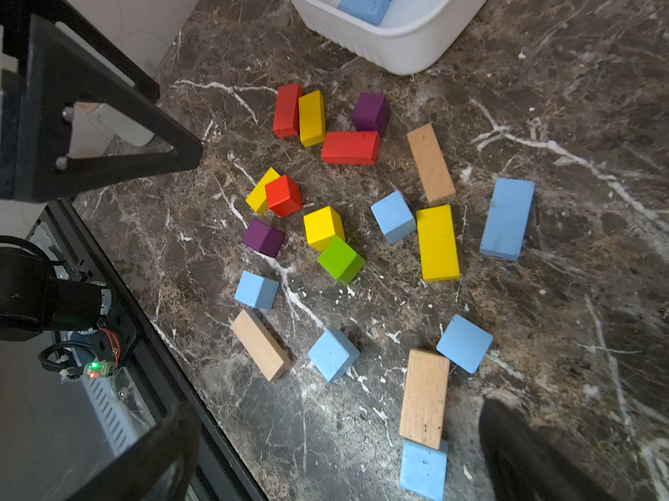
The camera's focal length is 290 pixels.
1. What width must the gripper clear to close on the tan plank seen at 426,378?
To grasp the tan plank seen at 426,378, the gripper must open about 29 mm.
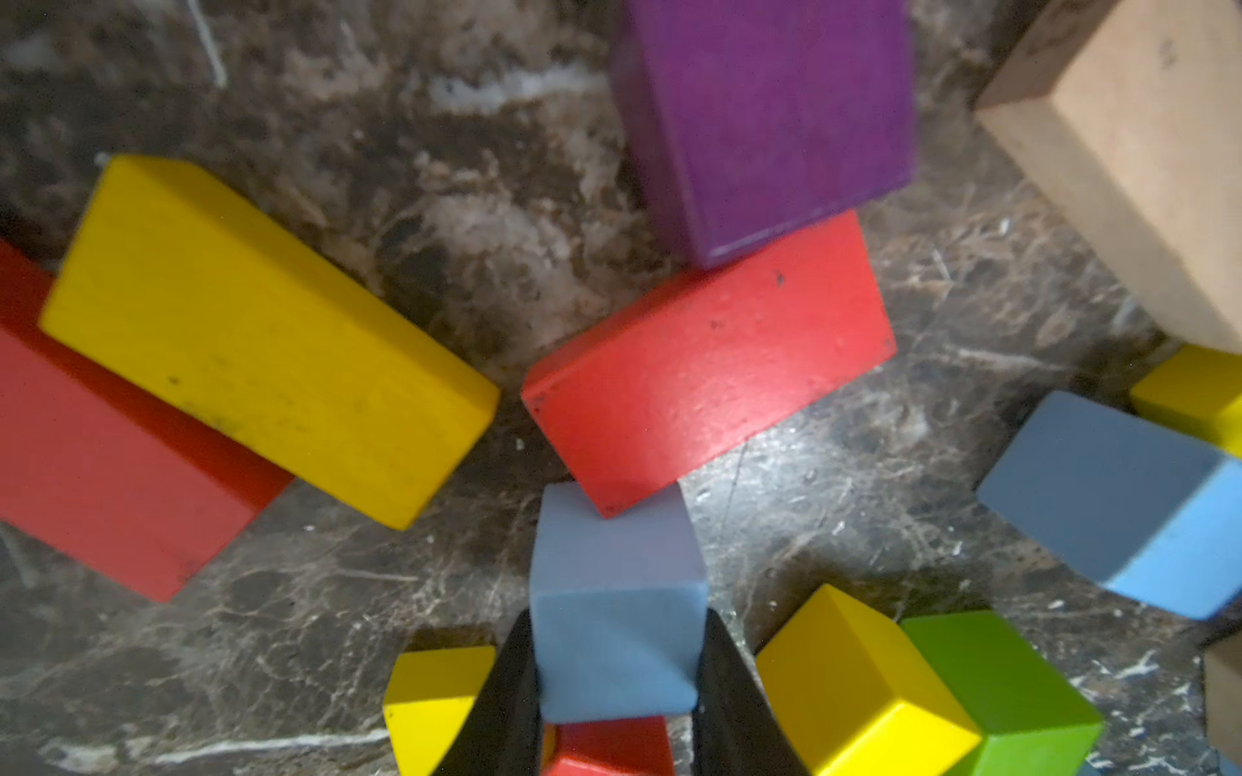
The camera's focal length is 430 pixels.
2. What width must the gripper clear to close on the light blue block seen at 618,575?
To grasp the light blue block seen at 618,575, the gripper must open about 30 mm.
